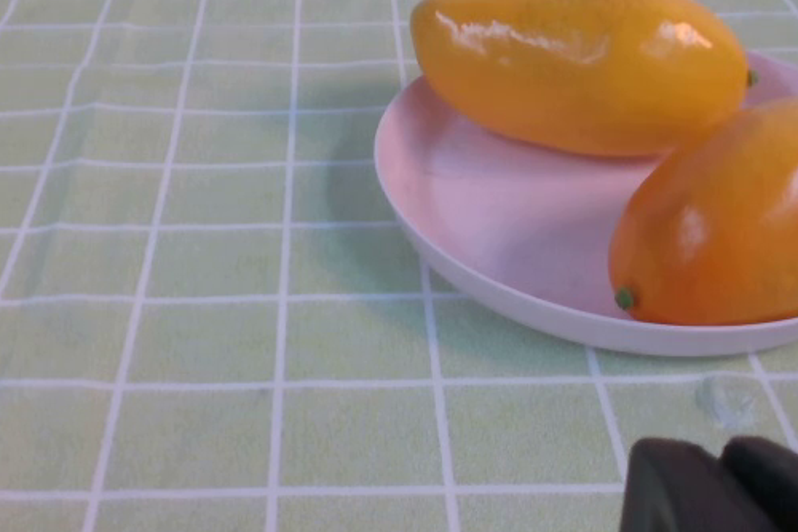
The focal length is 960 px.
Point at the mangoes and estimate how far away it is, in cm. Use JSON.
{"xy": [580, 64], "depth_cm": 33.6}
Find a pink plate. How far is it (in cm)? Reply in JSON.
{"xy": [500, 230], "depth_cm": 34.3}
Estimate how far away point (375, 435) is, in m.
0.276
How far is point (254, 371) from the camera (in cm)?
29.6
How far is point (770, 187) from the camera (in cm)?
26.7
